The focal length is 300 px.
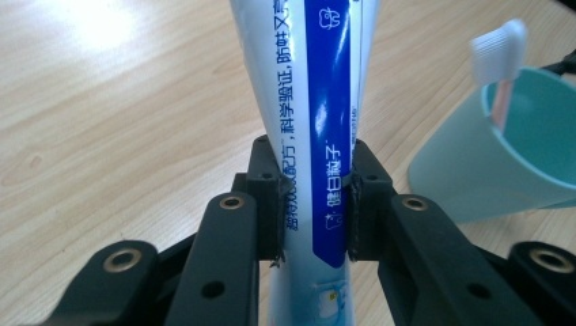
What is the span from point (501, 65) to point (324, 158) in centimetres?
9.4

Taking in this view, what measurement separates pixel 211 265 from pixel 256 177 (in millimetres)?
30

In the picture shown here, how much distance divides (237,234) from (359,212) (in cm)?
3.5

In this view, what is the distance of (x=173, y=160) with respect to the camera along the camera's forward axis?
23.1 centimetres

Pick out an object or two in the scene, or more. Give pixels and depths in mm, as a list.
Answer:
- tube [309, 122]: 79 mm
- mug [507, 156]: 159 mm

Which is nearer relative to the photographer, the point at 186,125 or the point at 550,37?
the point at 186,125

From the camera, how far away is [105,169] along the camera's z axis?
0.721ft

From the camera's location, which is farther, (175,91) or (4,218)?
(175,91)

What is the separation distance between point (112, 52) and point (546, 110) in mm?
352

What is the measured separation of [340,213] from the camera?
0.278 ft

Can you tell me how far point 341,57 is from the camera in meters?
0.075

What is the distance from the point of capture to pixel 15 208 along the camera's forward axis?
0.198 m

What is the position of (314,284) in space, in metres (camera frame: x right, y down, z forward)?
(0.008, 0.036, 0.086)

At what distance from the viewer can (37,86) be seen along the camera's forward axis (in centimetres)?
24.1

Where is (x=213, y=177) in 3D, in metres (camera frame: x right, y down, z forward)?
(-0.058, 0.011, 0.230)

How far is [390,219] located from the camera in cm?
7.4

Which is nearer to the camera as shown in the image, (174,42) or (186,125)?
(186,125)

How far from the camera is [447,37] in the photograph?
35.2cm
